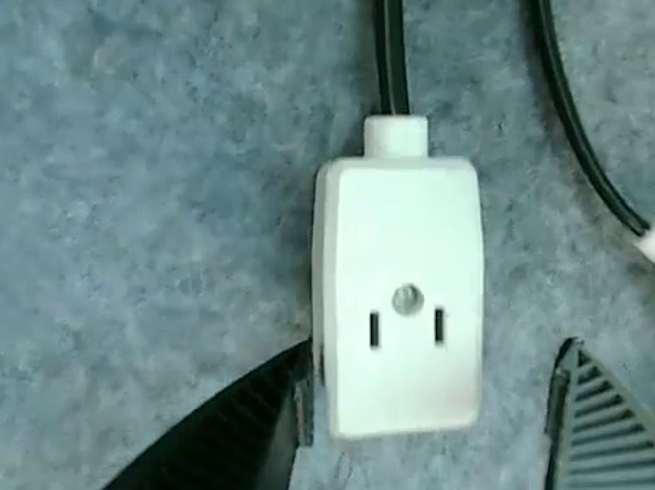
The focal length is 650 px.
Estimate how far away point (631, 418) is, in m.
0.104
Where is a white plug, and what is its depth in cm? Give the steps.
Location: (397, 235)
Endpoints: (397, 116), (397, 433)
Size in pixels = 433 − 116 = 317 px
Physical size ≈ 6.0 cm
Distance from the camera = focal length × physical size / size in pixels = 650 × 6.0 / 317 = 12.3 cm
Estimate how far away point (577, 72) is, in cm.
13.2
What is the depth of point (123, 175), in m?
0.123
